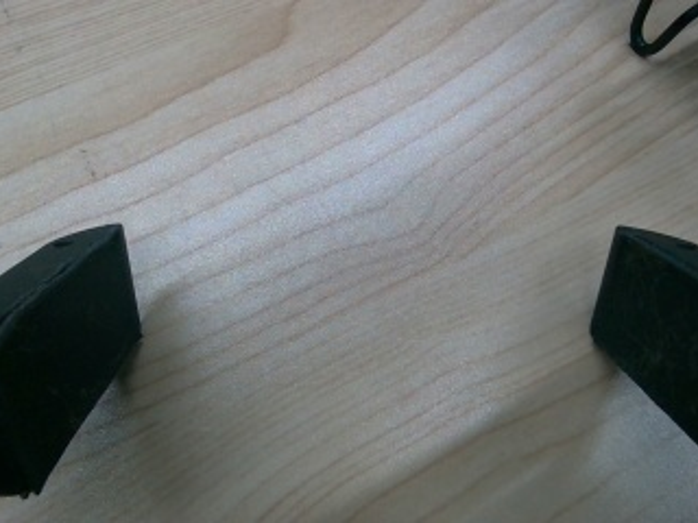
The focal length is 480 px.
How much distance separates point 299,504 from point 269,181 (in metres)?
0.071

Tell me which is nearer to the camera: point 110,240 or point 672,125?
point 110,240

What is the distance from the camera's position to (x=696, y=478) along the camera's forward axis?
3.89 inches

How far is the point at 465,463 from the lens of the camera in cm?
9.7

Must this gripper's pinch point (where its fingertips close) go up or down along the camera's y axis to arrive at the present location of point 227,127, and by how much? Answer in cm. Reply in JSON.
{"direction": "up", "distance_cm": 2.9}

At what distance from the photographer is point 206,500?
0.091 m

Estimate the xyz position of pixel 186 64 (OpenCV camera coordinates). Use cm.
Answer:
(-4.3, -5.2, 12.3)

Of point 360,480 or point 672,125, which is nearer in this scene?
point 360,480

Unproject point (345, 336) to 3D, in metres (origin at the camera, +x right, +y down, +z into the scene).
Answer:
(-0.001, 0.016, 0.104)

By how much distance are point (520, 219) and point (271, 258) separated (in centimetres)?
6.1

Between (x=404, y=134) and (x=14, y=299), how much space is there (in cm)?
9.2

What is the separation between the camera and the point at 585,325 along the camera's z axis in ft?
0.357

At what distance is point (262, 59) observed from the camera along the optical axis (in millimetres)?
125

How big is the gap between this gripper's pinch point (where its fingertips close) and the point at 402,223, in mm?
13

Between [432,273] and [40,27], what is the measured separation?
4.82 inches

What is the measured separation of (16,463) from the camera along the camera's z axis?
0.187 feet

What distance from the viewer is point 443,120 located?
123 mm

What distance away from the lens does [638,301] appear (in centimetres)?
8.1

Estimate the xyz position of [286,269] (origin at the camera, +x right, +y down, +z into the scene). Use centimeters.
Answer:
(-1.4, 0.2, 10.7)

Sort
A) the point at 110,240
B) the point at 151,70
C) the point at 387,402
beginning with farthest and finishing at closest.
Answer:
the point at 151,70, the point at 387,402, the point at 110,240

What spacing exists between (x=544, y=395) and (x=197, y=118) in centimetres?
10.4

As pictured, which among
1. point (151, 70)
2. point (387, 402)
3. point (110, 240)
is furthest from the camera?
point (151, 70)

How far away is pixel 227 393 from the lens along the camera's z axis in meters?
0.098

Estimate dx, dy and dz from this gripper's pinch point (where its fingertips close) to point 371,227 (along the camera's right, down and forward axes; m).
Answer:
(0.004, -0.003, 0.004)

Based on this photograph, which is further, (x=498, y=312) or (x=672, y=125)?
(x=672, y=125)

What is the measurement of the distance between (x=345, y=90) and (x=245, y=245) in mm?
49

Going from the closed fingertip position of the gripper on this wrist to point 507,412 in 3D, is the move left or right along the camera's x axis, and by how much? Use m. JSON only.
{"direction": "right", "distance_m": 0.032}
